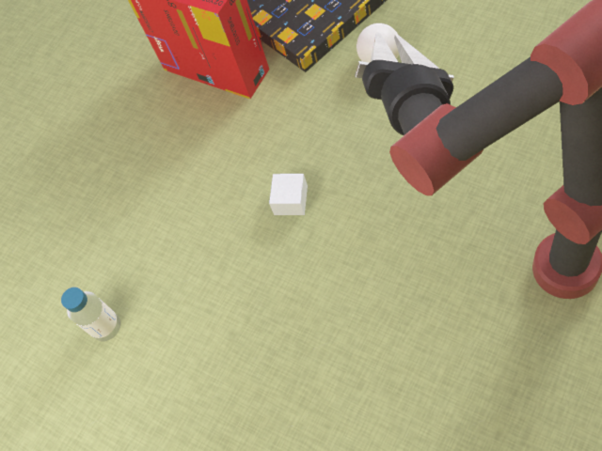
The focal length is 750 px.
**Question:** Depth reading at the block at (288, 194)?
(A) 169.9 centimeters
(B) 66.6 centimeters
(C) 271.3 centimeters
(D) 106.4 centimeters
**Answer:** D

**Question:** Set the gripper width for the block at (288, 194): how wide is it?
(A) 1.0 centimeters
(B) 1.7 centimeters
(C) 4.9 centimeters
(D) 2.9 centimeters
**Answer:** C

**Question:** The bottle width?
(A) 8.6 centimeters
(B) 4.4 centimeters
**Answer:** B

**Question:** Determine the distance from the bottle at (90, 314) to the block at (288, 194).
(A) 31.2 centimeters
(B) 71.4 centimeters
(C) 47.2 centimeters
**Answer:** A

